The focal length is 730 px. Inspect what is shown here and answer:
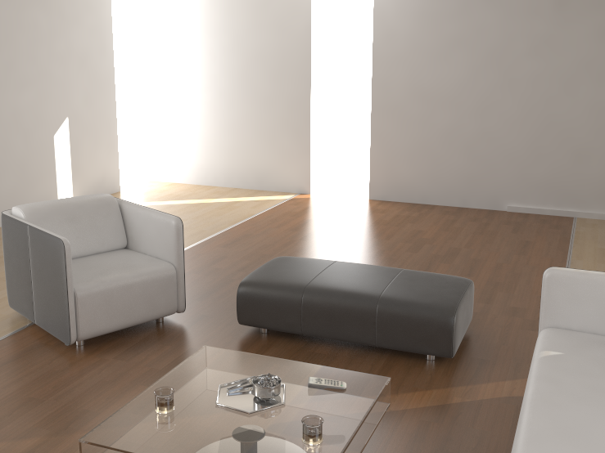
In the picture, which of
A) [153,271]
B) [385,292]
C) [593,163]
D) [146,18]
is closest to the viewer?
[385,292]

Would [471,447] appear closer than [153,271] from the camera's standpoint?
Yes

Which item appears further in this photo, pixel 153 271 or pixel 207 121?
pixel 207 121

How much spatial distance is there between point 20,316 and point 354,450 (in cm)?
276

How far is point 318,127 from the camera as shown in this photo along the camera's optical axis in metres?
8.38

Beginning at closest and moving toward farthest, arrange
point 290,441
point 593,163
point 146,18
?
point 290,441 < point 593,163 < point 146,18

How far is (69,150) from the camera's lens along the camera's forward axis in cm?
758

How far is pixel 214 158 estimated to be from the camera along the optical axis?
28.6 ft

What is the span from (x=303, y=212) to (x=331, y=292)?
3.42 metres

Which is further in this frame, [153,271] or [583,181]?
[583,181]

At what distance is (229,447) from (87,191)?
5.84 meters

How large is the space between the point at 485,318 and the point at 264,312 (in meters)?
1.42

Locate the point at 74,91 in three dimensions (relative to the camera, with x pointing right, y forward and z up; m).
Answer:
(-2.38, 7.55, 1.41)

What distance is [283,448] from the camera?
2.57 metres

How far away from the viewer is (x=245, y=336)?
430 centimetres

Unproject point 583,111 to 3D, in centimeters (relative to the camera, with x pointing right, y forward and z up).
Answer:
(275, 704, 113)

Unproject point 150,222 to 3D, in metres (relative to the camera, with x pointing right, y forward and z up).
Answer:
(-0.95, 4.55, 0.03)

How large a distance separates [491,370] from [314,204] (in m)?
4.18

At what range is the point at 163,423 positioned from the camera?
2.73m

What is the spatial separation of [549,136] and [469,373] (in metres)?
4.09

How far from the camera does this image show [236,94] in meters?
8.40

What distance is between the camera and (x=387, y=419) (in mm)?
3368

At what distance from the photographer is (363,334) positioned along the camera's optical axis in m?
4.00
